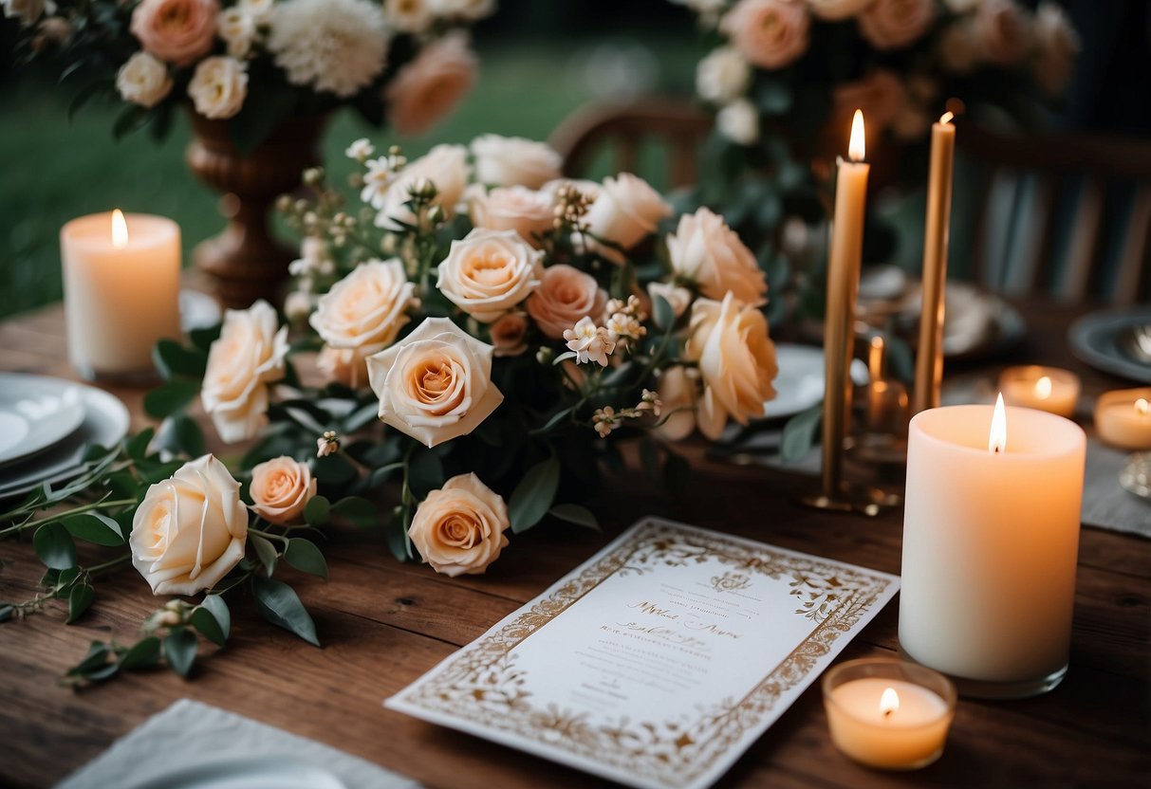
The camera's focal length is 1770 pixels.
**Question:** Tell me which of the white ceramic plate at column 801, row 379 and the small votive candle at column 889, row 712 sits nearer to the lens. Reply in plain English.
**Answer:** Should be the small votive candle.

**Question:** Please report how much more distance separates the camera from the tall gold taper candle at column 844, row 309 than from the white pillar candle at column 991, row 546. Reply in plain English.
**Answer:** Estimated 0.20 meters.

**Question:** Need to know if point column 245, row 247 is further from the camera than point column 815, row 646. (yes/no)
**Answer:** yes

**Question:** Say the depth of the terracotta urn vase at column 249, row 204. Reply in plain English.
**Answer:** Somewhere near 1.53 meters.

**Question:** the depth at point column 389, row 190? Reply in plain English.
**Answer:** Roughly 1.21 meters from the viewpoint.

